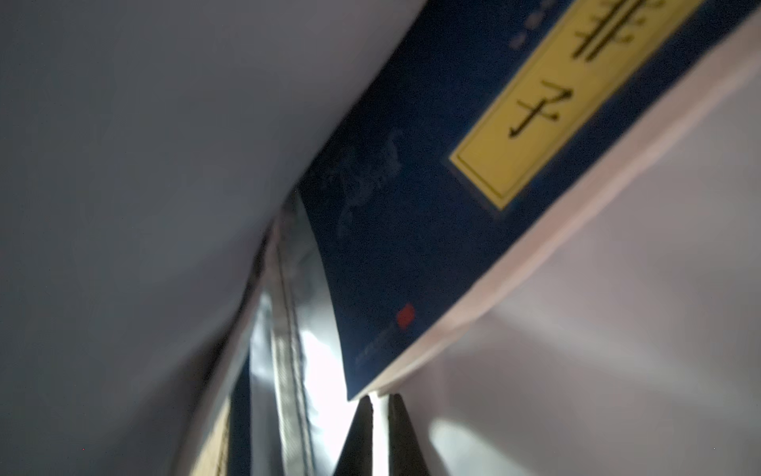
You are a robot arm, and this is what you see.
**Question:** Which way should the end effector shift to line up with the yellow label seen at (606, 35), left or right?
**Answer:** Right, I think.

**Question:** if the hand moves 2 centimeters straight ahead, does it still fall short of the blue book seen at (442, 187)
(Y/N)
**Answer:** N.

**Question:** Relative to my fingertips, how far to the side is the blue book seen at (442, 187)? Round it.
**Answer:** Approximately 2 centimeters right.

